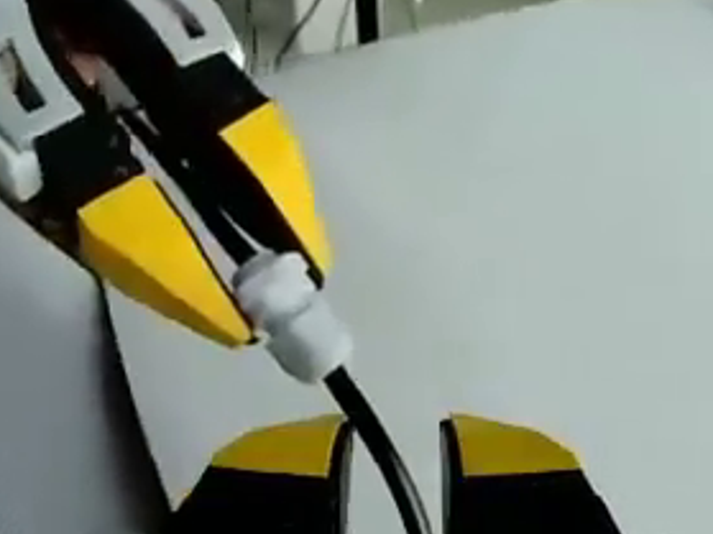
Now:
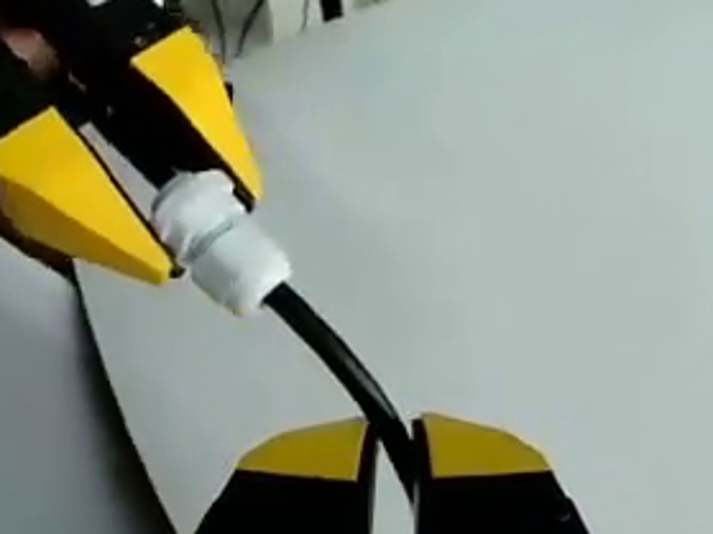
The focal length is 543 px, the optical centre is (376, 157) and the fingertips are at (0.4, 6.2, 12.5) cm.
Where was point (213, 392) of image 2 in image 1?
[222, 395]
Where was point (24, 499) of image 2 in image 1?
[33, 487]
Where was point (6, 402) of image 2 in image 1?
[23, 392]
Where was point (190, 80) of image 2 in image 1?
[274, 159]
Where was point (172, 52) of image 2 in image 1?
[258, 128]
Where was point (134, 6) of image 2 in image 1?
[219, 71]
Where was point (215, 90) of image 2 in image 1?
[296, 171]
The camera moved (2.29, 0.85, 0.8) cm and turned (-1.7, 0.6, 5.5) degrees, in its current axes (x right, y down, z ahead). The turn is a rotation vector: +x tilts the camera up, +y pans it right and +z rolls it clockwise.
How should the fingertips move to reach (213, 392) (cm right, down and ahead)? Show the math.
In image 1: (222, 395)
Lens distortion: too large to triangulate
Depth by eye ~ 28.1 cm
Right of the camera ~ -9.4 cm
Down from the camera ~ 13.5 cm
From the fingertips = (right, down, depth) - fingertips = (-9.4, 13.5, 28.1) - (0.4, 6.2, 12.5) = (-9.8, 7.3, 15.6) cm
Between the fingers? no
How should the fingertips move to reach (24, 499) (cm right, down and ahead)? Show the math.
In image 1: (33, 487)
Lens distortion: too large to triangulate
Depth by eye ~ 18.9 cm
Right of the camera ~ -17.7 cm
Down from the camera ~ 17.2 cm
From the fingertips = (right, down, depth) - fingertips = (-17.7, 17.2, 18.9) - (0.4, 6.2, 12.5) = (-18.1, 11.0, 6.4) cm
Between the fingers? no
